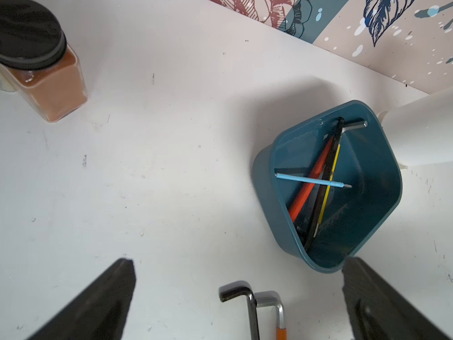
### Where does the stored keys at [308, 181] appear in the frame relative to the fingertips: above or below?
above

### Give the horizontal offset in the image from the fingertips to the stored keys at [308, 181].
10.2 cm to the right

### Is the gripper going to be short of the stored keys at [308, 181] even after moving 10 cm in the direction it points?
yes

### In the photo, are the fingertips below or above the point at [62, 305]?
above

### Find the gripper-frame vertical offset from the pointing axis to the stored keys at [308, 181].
11.9 cm down

